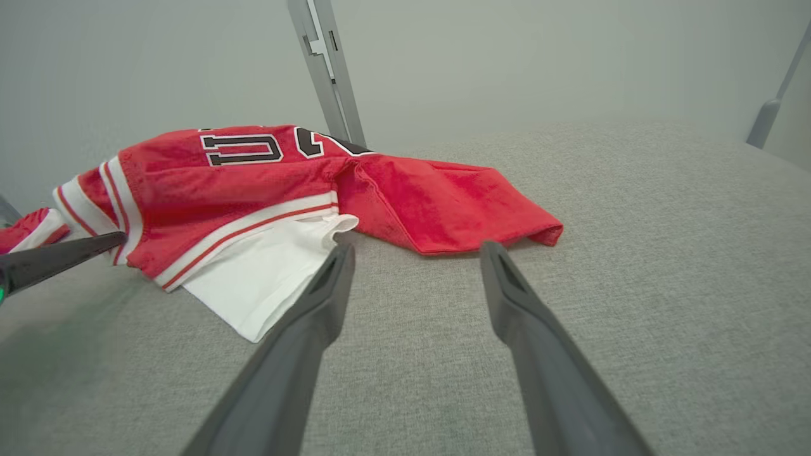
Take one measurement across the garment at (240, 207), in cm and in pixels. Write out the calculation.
Actual size ≈ 35.8 cm
Opposite edges: (64, 211), (533, 202)
Apparent size = √((533 − 64)² + (211 − 202)²) = 469 px
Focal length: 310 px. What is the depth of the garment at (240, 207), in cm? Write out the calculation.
Depth = focal length × actual size ÷ apparent size = 310 × 35.8 ÷ 469 = 23.7 cm
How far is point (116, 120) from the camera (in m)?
0.683
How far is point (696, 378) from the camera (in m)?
0.151
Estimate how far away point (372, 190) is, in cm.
26.4
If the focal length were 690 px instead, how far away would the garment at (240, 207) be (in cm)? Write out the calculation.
Depth = focal length × actual size ÷ apparent size = 690 × 35.8 ÷ 469 = 52.7 cm
